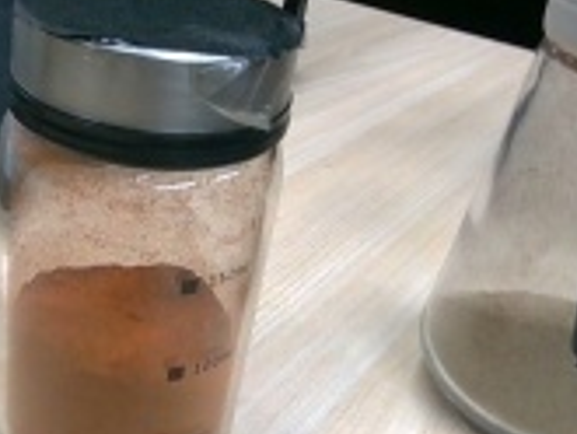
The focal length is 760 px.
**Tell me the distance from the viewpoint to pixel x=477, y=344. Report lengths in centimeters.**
Looks like 21.2 cm.

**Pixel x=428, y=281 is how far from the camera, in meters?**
I'd say 0.284 m.

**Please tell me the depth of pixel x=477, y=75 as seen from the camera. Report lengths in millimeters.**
I'd say 524 mm.

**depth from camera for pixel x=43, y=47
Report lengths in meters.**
0.127 m or so.

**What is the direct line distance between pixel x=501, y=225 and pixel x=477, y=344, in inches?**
I get 1.3 in.

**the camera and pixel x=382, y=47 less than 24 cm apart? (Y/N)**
N

